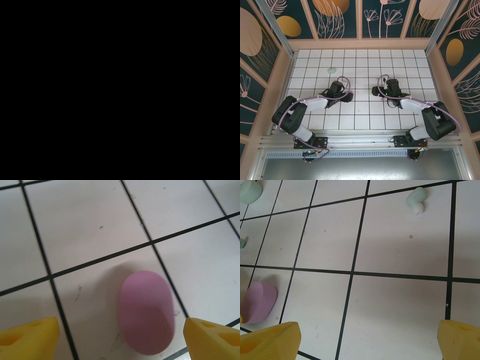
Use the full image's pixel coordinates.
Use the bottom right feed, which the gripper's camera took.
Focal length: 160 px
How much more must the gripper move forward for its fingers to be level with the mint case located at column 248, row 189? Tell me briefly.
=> 11.4 in.
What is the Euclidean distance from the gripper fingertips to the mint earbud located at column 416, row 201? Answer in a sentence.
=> I estimate 5.3 in.
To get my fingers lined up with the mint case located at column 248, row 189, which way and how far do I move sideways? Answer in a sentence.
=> It comes to 9.2 in to the left.
